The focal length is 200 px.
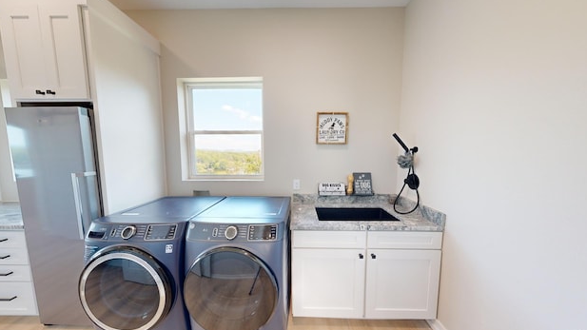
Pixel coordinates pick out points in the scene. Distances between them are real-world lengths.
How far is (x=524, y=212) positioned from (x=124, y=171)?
8.68 feet

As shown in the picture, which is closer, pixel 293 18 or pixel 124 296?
pixel 124 296

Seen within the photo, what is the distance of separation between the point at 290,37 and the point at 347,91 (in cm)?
79

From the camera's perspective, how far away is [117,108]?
161 centimetres

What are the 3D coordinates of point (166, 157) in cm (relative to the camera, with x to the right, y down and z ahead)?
(-138, -8, 218)

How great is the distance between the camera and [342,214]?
2008mm

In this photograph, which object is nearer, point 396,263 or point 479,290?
point 479,290

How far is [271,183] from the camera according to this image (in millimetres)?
2155

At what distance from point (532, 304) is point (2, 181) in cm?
427

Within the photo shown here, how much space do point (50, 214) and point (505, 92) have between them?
3.01 m

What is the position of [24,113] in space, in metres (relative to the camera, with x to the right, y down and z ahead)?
(-1.86, -0.36, 1.39)

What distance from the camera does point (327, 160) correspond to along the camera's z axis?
2.11 m

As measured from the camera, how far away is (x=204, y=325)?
4.29 ft

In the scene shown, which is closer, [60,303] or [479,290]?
[479,290]

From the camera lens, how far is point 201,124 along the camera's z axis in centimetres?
228

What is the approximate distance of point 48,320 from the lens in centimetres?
157

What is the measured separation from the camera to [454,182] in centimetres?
137

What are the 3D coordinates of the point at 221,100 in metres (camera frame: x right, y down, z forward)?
(-0.81, -0.73, 2.25)

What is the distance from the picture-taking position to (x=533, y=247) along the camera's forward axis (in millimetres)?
900

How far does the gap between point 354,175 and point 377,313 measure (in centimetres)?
119

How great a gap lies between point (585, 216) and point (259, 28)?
97.6 inches
